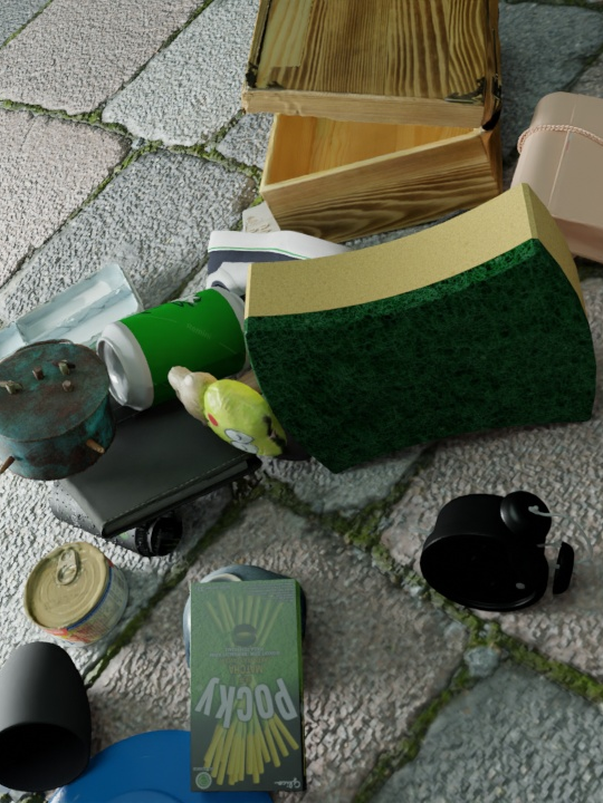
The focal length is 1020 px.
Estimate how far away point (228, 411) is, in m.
0.854
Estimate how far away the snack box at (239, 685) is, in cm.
75.1
